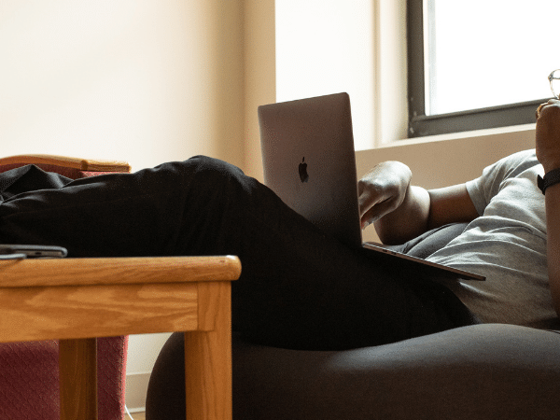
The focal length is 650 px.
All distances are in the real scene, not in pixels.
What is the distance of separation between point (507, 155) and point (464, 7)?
912 millimetres

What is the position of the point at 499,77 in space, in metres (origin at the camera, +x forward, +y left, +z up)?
(2.20, -0.76, 0.46)

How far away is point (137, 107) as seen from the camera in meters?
2.43

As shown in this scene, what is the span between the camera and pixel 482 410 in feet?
2.31

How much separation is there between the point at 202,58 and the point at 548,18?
1284mm

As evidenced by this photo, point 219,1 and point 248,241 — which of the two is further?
point 219,1

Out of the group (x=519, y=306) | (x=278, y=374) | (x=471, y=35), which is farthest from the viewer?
(x=471, y=35)

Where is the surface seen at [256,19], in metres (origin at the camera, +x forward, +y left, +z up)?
(2.56, 0.09, 0.75)

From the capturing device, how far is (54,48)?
7.52 ft

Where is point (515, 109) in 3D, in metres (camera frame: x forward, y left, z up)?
(2.03, -0.75, 0.32)

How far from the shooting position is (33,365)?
1458mm

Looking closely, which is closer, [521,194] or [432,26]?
[521,194]

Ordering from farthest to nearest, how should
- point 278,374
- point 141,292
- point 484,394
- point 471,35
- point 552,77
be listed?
point 471,35 > point 552,77 > point 278,374 > point 484,394 > point 141,292

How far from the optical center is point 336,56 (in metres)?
2.47

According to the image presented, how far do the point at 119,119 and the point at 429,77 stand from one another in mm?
1160

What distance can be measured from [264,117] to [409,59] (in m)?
1.60

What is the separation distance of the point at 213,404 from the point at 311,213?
42 centimetres

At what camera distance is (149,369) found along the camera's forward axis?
240 centimetres

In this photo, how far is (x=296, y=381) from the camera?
0.82m

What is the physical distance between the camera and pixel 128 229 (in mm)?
761

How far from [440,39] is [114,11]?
121 cm

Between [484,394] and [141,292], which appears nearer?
[141,292]

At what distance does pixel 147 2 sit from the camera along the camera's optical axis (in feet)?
8.11
